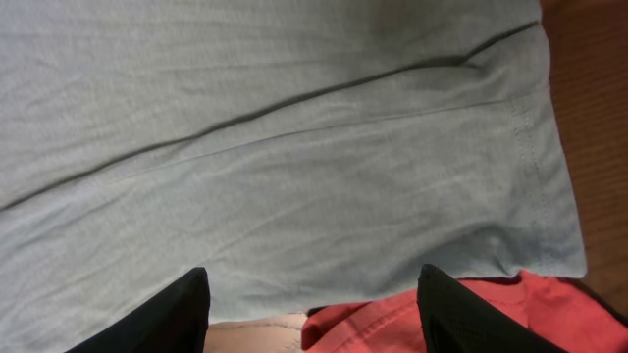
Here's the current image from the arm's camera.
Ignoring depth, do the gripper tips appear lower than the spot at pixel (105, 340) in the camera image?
no
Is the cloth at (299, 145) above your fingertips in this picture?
yes
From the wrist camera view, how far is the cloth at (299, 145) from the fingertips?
0.127 m
